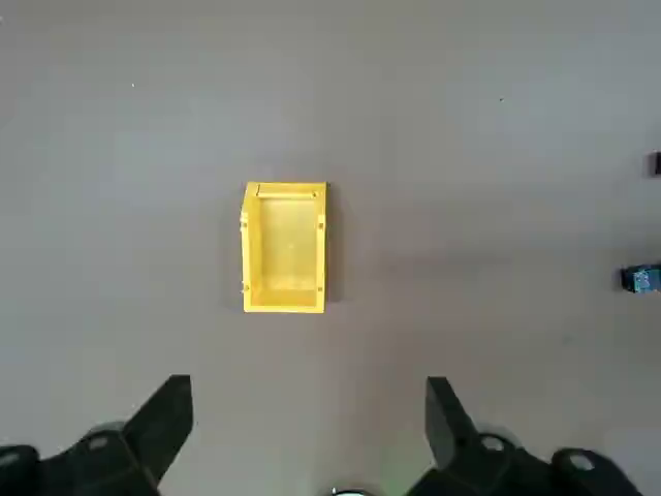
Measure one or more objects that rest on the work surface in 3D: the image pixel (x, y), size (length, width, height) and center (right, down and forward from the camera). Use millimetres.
1. yellow plastic bin: [283, 225], [178, 113, 78], [-64, -3, 587] mm

